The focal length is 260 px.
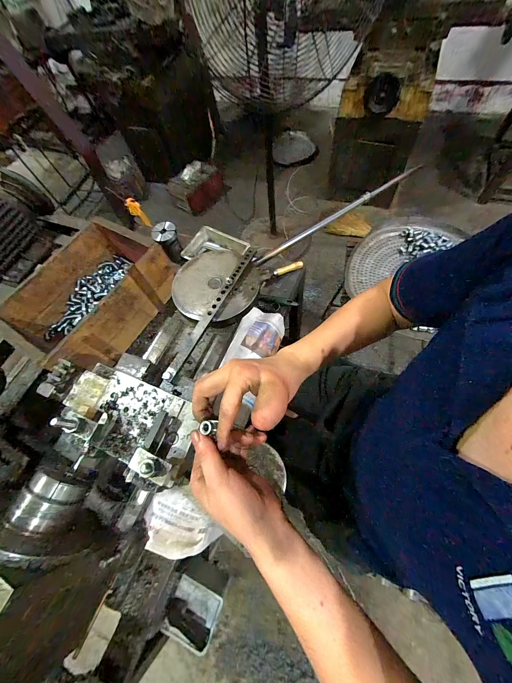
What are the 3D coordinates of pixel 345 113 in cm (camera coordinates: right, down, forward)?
(49.0, -125.3, 140.9)

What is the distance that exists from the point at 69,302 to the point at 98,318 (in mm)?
216

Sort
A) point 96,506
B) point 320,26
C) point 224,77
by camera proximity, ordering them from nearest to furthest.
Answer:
1. point 96,506
2. point 320,26
3. point 224,77

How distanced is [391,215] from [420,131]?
0.85 meters

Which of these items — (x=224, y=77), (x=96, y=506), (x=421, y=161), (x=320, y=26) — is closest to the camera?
(x=96, y=506)

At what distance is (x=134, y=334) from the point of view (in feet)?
2.16

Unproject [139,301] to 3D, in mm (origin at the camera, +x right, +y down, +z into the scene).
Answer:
(-286, -98, 627)

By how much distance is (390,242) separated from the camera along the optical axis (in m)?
0.79

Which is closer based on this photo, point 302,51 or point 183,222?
point 302,51

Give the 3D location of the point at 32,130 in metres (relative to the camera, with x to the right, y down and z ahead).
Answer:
(-1.589, -1.496, 1.817)

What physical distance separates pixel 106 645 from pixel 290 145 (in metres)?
2.93

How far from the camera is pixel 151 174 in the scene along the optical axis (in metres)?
2.14

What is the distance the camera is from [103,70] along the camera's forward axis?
1.58 m

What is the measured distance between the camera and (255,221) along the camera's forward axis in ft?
5.90

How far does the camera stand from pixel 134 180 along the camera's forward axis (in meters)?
2.12

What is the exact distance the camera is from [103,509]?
42.8cm

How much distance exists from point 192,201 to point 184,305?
1.73 meters

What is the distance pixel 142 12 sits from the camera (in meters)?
1.33

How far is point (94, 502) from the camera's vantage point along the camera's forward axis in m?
0.43

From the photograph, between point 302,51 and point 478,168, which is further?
point 478,168

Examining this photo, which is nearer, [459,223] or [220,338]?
[220,338]

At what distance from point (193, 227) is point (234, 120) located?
91.8cm

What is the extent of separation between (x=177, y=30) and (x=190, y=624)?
2.36 m
